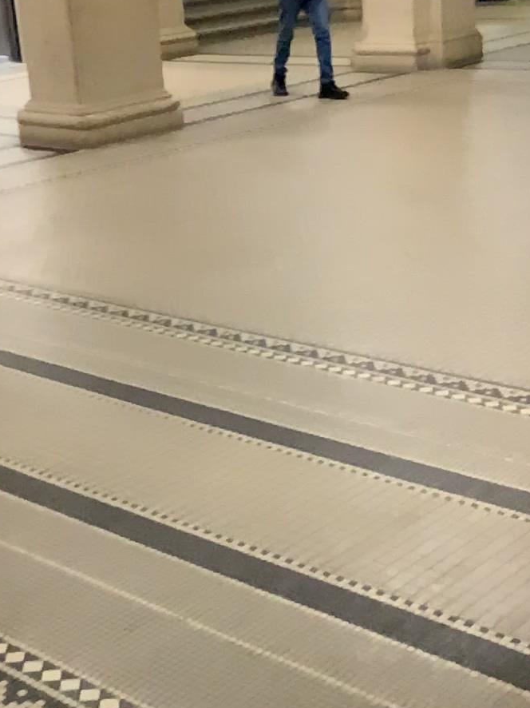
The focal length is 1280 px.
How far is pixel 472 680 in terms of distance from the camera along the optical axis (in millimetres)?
2582

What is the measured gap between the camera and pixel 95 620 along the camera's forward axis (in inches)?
114

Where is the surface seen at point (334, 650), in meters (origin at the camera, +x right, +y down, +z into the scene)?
(0.15, 0.64, 2.73)

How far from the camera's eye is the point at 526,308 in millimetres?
4847

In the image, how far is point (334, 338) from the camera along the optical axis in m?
4.68

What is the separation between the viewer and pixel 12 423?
410 cm

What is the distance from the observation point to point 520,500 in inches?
132

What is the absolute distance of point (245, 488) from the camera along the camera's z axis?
3541mm

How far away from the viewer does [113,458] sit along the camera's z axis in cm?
379

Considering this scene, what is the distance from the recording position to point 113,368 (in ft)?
14.8
